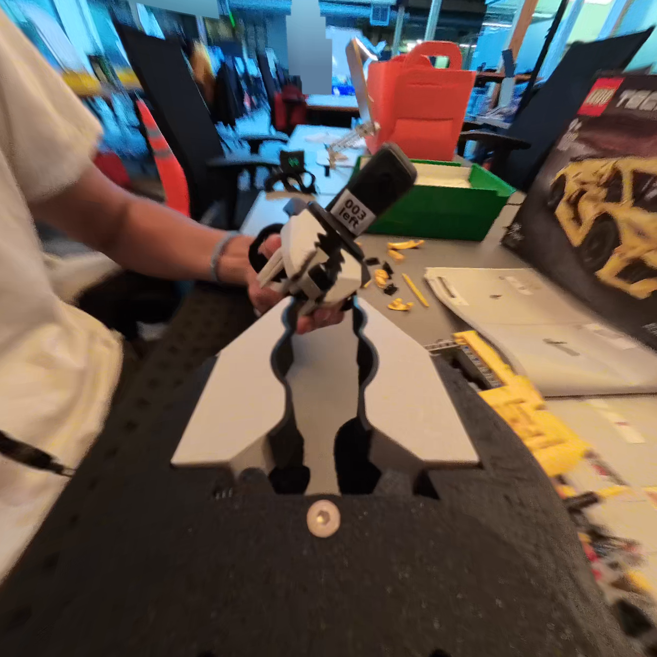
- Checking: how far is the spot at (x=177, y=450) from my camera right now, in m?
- 0.065 metres.
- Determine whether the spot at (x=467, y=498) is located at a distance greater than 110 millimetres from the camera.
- No.
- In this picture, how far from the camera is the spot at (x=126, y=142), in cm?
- 362.8 centimetres.
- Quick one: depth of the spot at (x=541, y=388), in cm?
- 27.4 centimetres.
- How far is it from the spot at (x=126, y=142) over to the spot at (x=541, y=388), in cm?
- 508.2 centimetres.
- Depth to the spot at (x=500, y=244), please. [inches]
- 22.3 inches.
